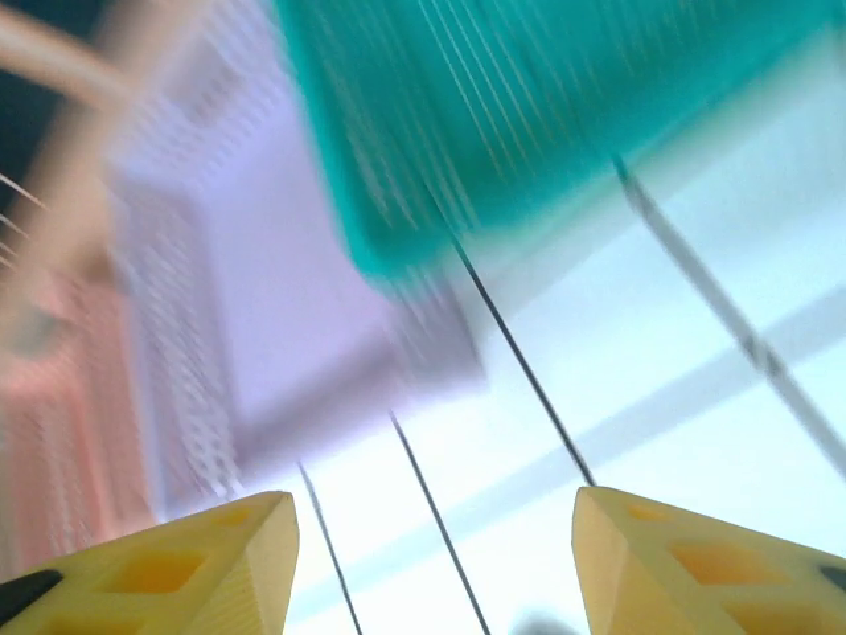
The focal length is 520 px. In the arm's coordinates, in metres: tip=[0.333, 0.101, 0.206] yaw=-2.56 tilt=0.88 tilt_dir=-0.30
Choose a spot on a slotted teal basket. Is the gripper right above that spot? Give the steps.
Slotted teal basket: pixel (459, 113)
Spot straight below the gripper: (689, 448)
Error right in the image ≈ -0.111 m
Error up in the image ≈ 0.211 m
Image right, in the arm's axes = (cos(yaw), sin(yaw)) = (cos(-2.56), sin(-2.56)) = (-0.836, -0.549)
Image up, in the arm's axes = (-sin(yaw), cos(yaw)) = (0.549, -0.836)
Move = error right × image right + error up × image up = -0.111 × (-0.836, -0.549) + 0.211 × (0.549, -0.836) = (0.209, -0.115) m
Goal = tip + move = (0.333, 0.101) + (0.209, -0.115) = (0.542, -0.014) m
Length of the move = √(0.209² + (-0.115)²) = 0.239 m
Lined up (within 0.02 m)? 0.239 ≥ 0.02, so no
